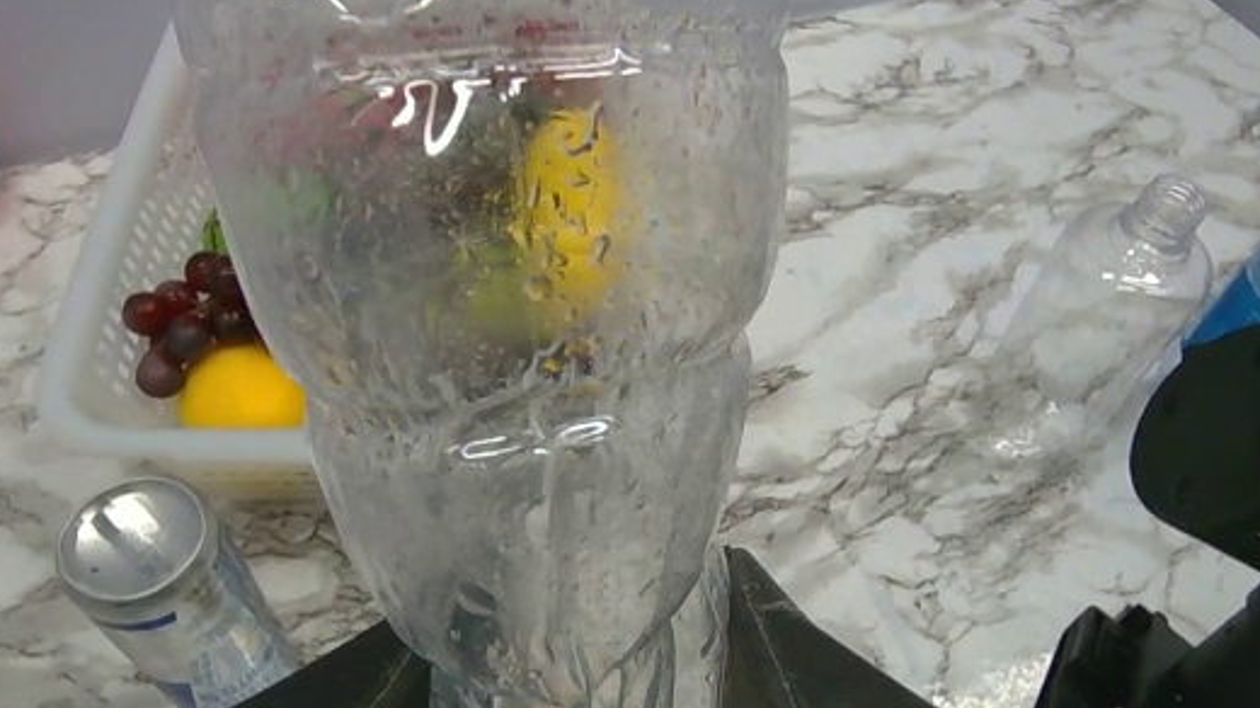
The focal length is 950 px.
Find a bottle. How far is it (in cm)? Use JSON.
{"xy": [1123, 284], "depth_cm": 41.5}
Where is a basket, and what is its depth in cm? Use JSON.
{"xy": [153, 204], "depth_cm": 47.0}
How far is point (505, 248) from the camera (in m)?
0.077
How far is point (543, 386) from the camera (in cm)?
8.2
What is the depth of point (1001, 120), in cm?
70.7
